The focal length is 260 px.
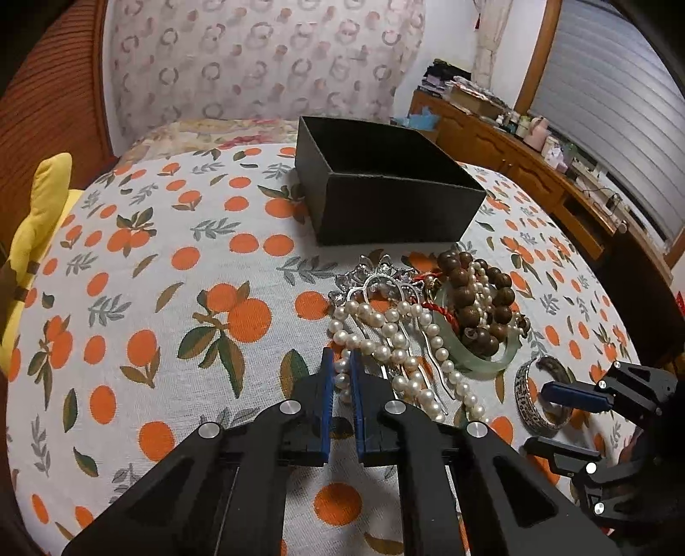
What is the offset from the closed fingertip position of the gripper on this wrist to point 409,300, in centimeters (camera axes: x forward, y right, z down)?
(2.9, 4.2, -2.9)

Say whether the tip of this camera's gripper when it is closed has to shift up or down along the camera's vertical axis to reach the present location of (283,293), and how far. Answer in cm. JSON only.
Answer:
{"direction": "up", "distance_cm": 3.3}

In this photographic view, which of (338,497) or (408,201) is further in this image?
(408,201)

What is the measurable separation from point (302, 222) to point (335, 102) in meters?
2.043

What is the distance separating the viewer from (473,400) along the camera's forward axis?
0.414ft

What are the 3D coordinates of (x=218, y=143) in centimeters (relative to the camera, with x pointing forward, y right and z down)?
(88.9, -51.4, -61.7)

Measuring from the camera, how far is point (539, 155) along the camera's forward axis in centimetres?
110.4

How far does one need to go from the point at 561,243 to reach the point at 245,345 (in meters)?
0.430

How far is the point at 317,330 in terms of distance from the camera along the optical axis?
0.462 ft

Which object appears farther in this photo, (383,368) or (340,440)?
(383,368)

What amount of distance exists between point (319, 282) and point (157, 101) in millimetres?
2110

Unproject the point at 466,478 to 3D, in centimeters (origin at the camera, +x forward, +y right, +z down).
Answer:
(5.3, 3.4, 5.1)

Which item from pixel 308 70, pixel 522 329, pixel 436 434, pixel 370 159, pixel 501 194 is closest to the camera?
pixel 436 434

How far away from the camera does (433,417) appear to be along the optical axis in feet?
0.390

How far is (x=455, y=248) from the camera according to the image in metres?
0.212

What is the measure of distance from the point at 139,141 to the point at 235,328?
1258mm

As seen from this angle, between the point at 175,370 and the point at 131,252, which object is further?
the point at 131,252

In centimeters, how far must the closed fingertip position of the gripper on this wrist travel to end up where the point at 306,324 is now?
2.8

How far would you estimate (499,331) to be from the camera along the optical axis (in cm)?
14.8

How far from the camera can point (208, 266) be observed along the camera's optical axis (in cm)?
15.3

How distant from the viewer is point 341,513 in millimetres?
85

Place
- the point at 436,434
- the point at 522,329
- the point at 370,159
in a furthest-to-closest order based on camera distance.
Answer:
the point at 370,159, the point at 522,329, the point at 436,434

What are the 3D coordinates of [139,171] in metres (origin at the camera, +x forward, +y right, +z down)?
(0.214, -0.236, -0.140)

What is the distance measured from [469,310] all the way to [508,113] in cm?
202.0

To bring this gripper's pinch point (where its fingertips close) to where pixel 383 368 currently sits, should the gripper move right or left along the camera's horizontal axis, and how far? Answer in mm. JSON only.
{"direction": "right", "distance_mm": 22}

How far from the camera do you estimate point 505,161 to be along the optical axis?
1181mm

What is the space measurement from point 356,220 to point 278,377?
0.107 metres
